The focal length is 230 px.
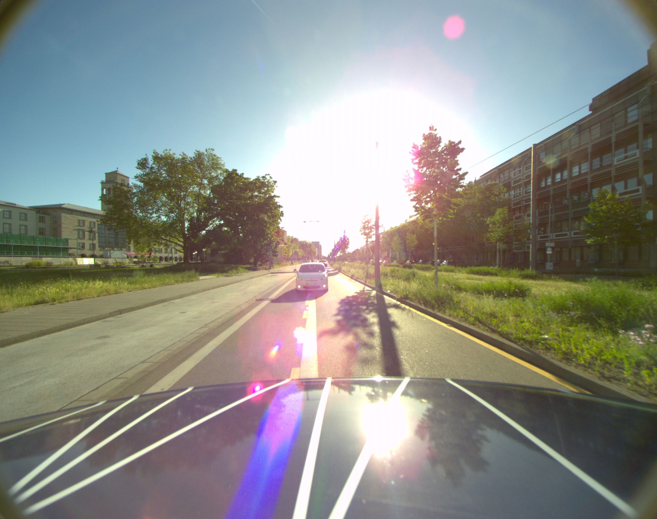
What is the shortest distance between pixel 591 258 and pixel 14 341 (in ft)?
161

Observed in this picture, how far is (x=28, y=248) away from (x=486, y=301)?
99378mm

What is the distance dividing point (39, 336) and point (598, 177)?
47956 mm

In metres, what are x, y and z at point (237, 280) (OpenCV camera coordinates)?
(-6.95, 1.42, 17.43)

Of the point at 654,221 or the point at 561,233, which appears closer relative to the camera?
the point at 654,221

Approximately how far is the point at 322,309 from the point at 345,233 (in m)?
30.6

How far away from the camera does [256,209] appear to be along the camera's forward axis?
30.2 meters

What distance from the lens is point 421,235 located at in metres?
66.2

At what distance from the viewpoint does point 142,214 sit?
42.8 m

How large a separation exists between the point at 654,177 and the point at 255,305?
4251 cm

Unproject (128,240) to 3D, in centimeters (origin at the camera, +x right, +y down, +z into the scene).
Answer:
(-3601, -391, 4127)

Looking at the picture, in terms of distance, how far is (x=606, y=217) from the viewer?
72.4ft

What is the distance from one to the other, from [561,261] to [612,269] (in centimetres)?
780

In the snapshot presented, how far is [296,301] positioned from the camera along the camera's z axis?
32.2 feet

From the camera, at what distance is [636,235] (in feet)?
71.4

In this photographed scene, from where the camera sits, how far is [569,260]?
3376 cm

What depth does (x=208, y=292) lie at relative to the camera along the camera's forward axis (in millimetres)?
12045

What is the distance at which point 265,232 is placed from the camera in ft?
99.1

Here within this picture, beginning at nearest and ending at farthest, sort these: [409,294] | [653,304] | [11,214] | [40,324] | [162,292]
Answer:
[653,304], [40,324], [409,294], [162,292], [11,214]

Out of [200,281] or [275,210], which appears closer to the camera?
[200,281]

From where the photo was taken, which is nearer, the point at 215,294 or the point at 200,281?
the point at 215,294

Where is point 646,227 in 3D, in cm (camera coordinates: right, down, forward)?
(3501, -378, 2550)

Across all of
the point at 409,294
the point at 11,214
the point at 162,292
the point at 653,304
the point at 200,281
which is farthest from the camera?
the point at 11,214
